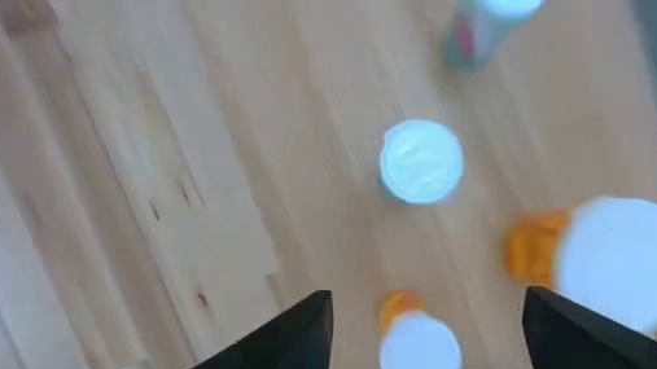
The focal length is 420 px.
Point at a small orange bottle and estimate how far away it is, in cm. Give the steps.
Position in the image: (417, 350)
Edges: (378, 347), (458, 345)
Span in pixels = sqrt((458 - 378)**2 + (347 - 345)**2) = 80 px
Actual span ~ 2.6 cm
Depth = focal length * actual span / span in pixels = 420 * 2.6 / 80 = 13.7 cm
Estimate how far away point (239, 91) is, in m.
0.18
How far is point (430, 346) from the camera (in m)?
0.13
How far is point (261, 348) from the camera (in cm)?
7.2
